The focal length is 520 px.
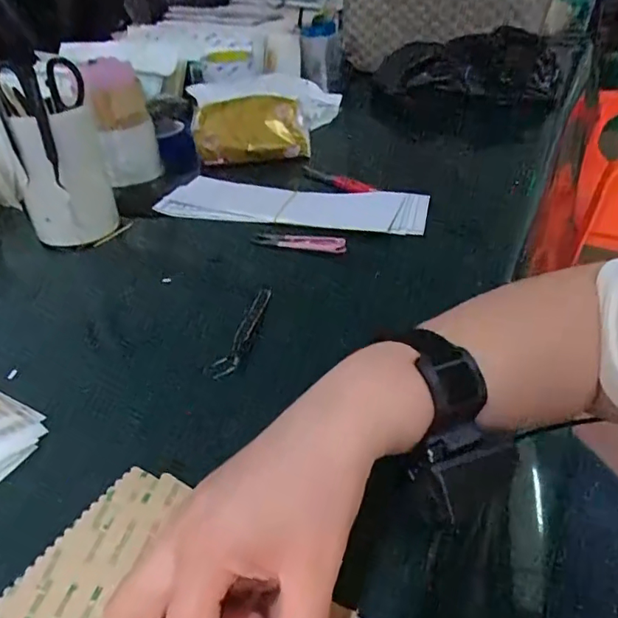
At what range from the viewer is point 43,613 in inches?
9.80

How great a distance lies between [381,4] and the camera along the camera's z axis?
0.95m

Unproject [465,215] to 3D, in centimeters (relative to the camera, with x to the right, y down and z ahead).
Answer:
(36.1, -21.5, 119.7)

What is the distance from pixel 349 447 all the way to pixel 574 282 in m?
0.20

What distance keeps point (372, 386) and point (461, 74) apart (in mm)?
742

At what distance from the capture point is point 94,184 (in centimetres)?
54.7

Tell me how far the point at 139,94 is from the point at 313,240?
1.042 ft

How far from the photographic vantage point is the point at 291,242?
529 millimetres

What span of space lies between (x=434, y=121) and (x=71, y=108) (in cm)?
71.5

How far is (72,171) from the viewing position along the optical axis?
0.52 meters

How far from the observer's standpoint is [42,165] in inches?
19.39

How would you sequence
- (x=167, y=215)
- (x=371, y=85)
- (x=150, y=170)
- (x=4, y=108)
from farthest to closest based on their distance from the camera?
1. (x=371, y=85)
2. (x=150, y=170)
3. (x=167, y=215)
4. (x=4, y=108)

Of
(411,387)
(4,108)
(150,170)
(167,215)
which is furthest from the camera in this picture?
(150,170)

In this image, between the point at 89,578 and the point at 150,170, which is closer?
the point at 89,578

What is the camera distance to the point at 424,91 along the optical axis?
920 mm

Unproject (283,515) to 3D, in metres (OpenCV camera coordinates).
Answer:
(-0.011, 0.086, 0.216)

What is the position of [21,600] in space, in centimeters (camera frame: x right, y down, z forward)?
(-14.1, 14.3, 25.5)

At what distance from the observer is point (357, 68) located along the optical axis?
3.331ft

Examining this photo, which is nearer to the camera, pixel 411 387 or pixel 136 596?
pixel 136 596

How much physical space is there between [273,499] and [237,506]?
1.5 centimetres

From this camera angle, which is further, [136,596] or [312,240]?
[312,240]

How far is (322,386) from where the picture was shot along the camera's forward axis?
0.26 meters

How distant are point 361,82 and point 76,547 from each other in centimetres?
95.7
